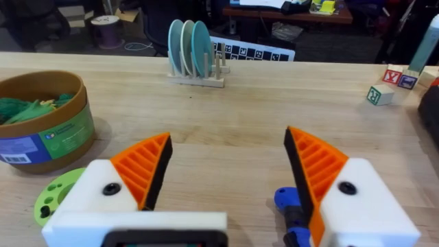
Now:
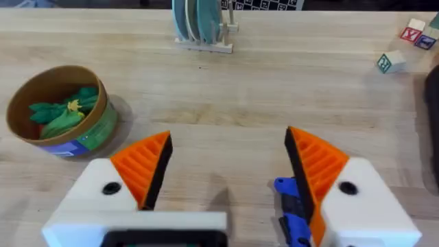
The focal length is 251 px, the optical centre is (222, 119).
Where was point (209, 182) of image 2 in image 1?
[194, 201]
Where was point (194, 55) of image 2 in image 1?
[185, 88]
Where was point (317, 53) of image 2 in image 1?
[307, 90]
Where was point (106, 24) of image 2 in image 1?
[102, 65]
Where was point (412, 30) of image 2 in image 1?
[392, 72]
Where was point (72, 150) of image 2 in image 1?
[30, 152]
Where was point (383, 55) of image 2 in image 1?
[371, 87]
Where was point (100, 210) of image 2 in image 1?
on the gripper
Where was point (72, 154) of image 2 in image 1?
[28, 161]
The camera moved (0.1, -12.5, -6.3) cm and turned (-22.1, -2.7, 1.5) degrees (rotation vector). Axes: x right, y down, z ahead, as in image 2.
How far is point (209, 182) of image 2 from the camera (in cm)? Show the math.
Same point in image 1: (194, 201)
Lens distortion: small
Corrected for the turn = (194, 201) rotated by (22.1, 2.7, -1.5) degrees = (208, 102)
Shift in y = 102 - 182 = -80 px
Pixels from centre = 102 - 119 = -17 px
Depth = (focal length × move down - pixels from centre × move ahead) / shift = (251 × (-12.5) - (-17) × (-6.3)) / (-80) = (-3137.5 - 107.1) / (-80) = -3244.6 / (-80) = 40.6 cm
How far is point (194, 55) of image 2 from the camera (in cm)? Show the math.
Same point in image 1: (185, 88)
Lens distortion: small
Corrected for the turn = (185, 88) rotated by (22.1, 2.7, -1.5) degrees = (191, -19)
Shift in y = -19 - 55 = -74 px
Pixels from centre = -19 - 119 = -138 px
Depth = (focal length × move down - pixels from centre × move ahead) / shift = (251 × (-12.5) - (-138) × (-6.3)) / (-74) = (-3137.5 - 869.4) / (-74) = -4006.9 / (-74) = 54.1 cm
